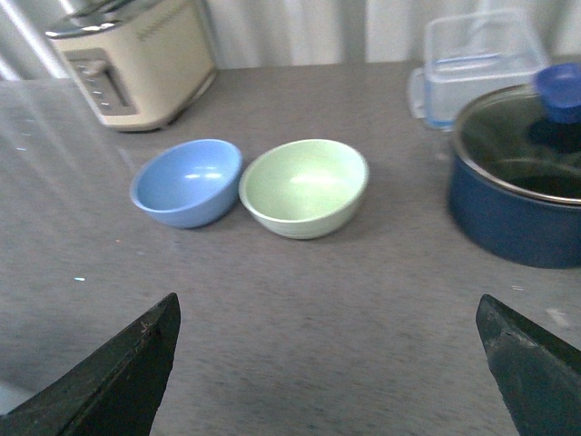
1. Do you see a green bowl anywhere?
Yes.
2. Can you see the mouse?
No.
3. Pixel x=395, y=166 or pixel x=152, y=322, farther from camera?
Farther: pixel x=395, y=166
4. How far away does pixel x=255, y=263 sit from the point where this was shot?
Estimated at 39.2 cm.
